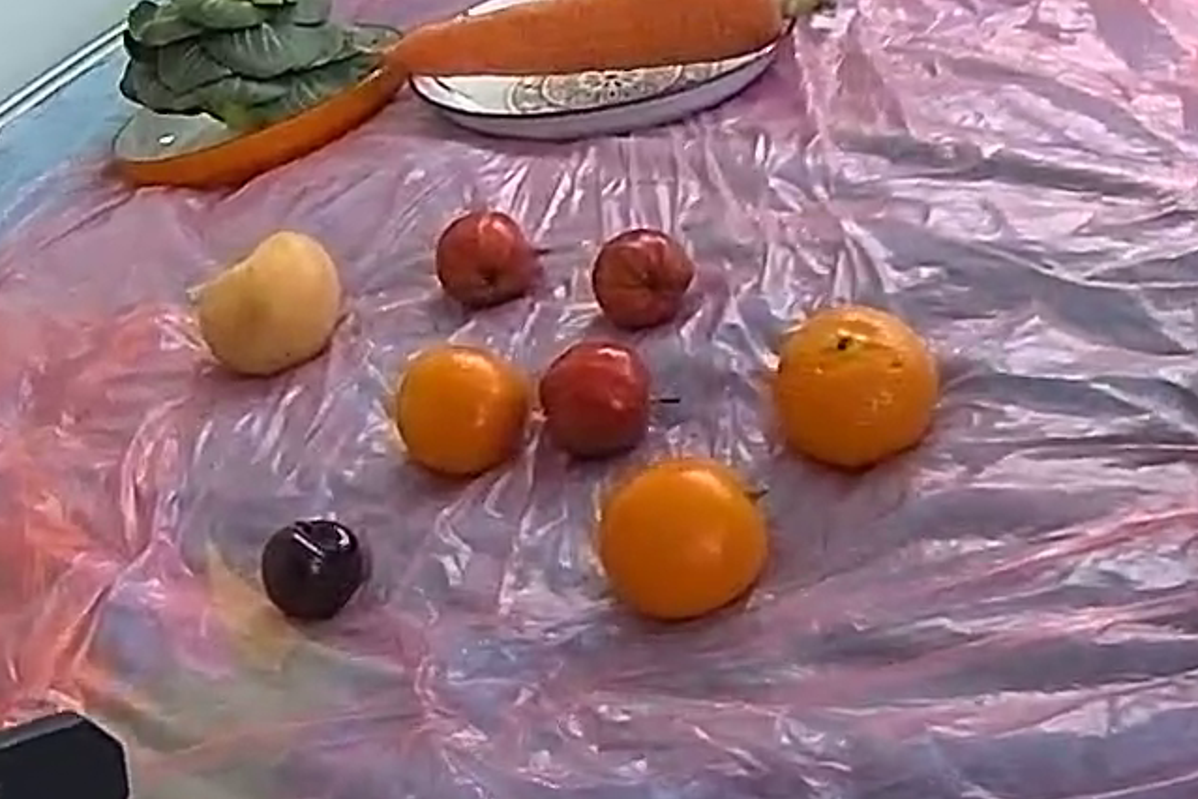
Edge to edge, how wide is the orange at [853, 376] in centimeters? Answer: approximately 4.4 cm
